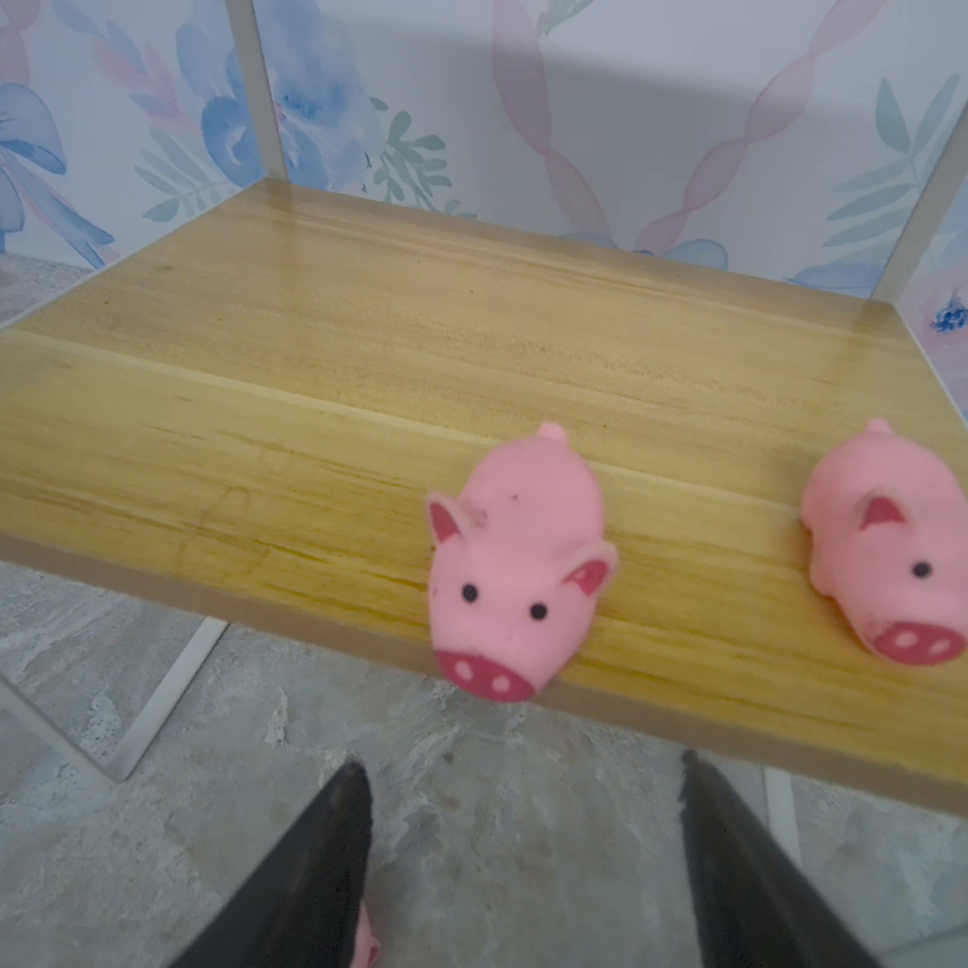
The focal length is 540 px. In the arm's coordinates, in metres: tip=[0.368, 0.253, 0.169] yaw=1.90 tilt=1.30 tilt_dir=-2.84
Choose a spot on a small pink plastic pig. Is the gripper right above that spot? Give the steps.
Small pink plastic pig: pixel (513, 569)
Spot straight below the gripper: (519, 793)
Gap right in the picture ≈ -0.004 m
Gap up in the picture ≈ 0.019 m
Picture right, in the arm's axes = (cos(yaw), sin(yaw)) = (cos(1.90), sin(1.90)) = (-0.323, 0.946)
Picture up, in the arm's axes = (-sin(yaw), cos(yaw)) = (-0.946, -0.323)
Move = gap right × picture right + gap up × picture up = -0.004 × (-0.323, 0.946) + 0.019 × (-0.946, -0.323) = (-0.017, -0.010) m
New position = tip + move = (0.368, 0.253) + (-0.017, -0.010) = (0.351, 0.243) m
Length of the move = √((-0.017)² + (-0.010)²) = 0.01972 m
Lined up (within 0.02 m)? 0.01972 < 0.02, so yes
